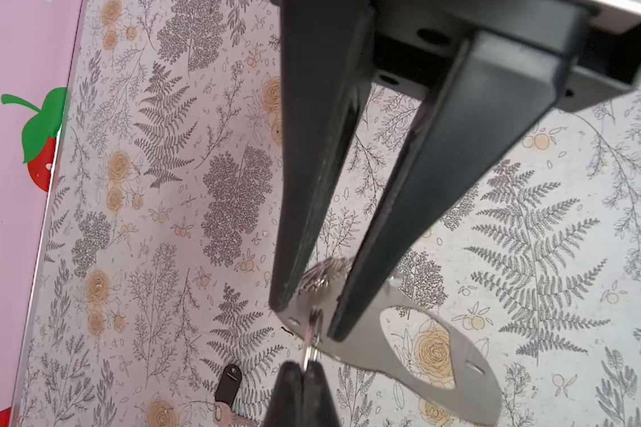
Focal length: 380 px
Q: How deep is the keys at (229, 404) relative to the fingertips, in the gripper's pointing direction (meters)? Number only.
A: 0.190
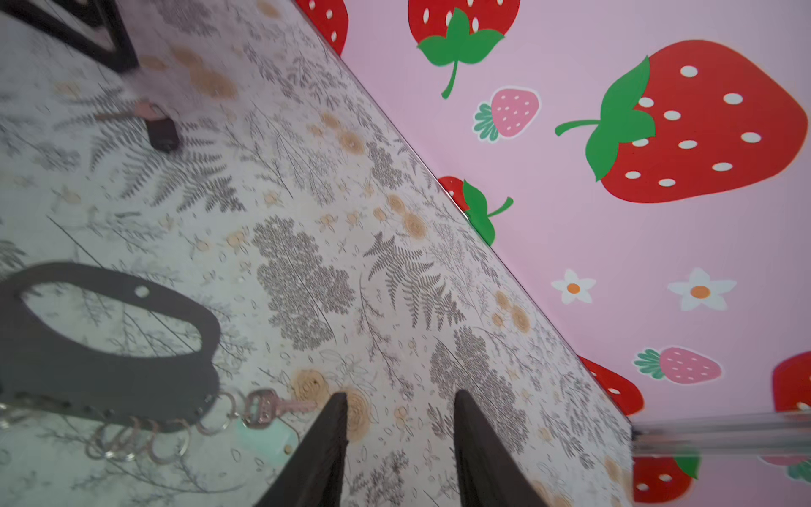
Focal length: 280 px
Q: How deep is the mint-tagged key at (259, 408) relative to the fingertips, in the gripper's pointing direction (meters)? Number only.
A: 0.080
